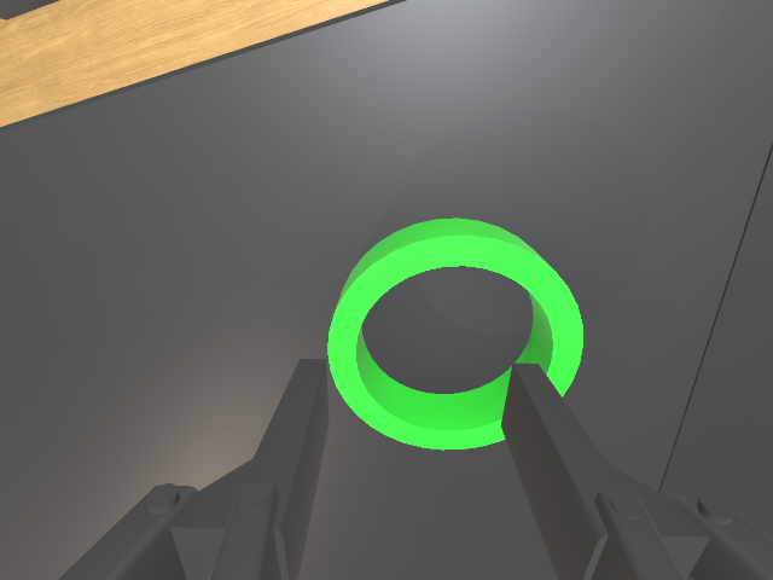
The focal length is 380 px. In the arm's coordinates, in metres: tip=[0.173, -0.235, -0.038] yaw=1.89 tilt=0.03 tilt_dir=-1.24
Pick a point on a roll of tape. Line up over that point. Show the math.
Roll of tape: at (472, 406)
Where the gripper would land: (411, 301)
Offset right in the picture ≈ 0.030 m
Offset up in the picture ≈ -0.048 m
Picture right, in the arm's axes = (cos(yaw), sin(yaw)) = (cos(1.89), sin(1.89)) = (-0.314, 0.949)
Picture up, in the arm's axes = (-sin(yaw), cos(yaw)) = (-0.949, -0.314)
Move = offset right × picture right + offset up × picture up = 0.030 × (-0.314, 0.949) + (-0.048) × (-0.949, -0.314) = (0.036, 0.044) m
Target = tip + move = (0.173, -0.235) + (0.036, 0.044) = (0.209, -0.191) m
Length of the move = √(0.036² + 0.044²) = 0.057 m
Lined up already (within 0.02 m)? 0.057 ≥ 0.02, so no
